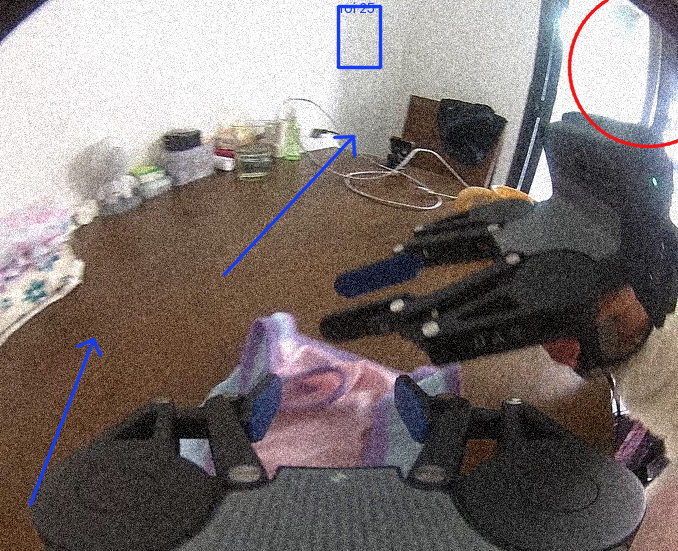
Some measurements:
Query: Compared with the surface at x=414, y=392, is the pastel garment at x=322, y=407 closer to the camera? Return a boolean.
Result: false
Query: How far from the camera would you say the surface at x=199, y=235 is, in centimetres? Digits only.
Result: 37.2
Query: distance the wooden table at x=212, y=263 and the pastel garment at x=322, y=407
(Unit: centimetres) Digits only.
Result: 21.3
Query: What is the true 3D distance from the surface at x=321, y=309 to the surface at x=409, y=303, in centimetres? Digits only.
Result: 14.3
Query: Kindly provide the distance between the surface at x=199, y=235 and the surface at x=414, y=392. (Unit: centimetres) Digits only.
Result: 35.2
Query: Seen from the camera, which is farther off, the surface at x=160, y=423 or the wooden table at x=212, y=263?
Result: wooden table at x=212, y=263
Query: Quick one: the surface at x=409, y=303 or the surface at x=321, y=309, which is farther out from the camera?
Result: surface at x=321, y=309
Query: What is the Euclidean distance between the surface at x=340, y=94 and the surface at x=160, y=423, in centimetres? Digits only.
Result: 111.6
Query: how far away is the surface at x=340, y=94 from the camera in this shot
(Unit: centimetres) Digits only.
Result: 89.5
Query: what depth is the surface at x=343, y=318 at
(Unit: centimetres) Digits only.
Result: 17.1
